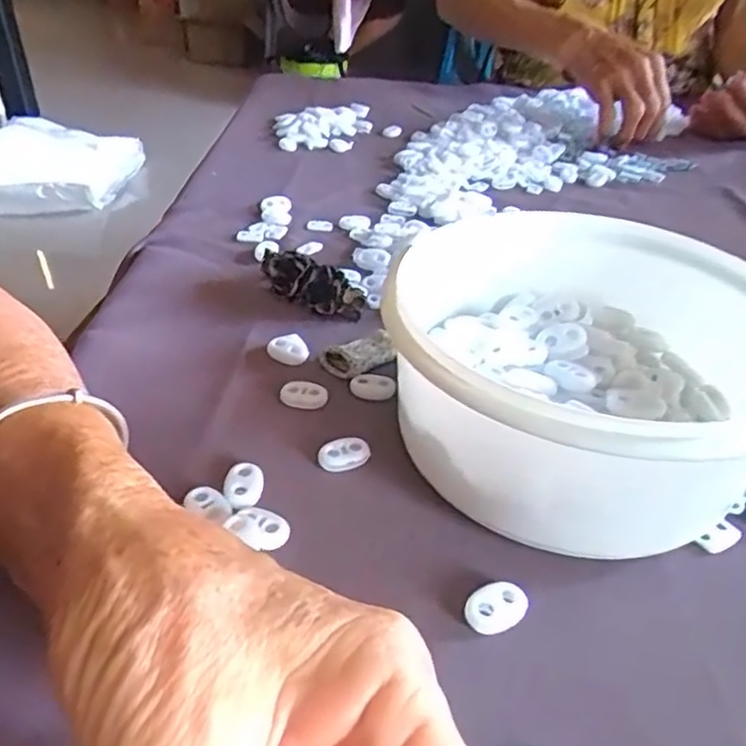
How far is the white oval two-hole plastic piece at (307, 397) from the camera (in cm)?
31.0
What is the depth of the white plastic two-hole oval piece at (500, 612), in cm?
22.0
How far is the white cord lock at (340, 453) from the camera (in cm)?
27.8
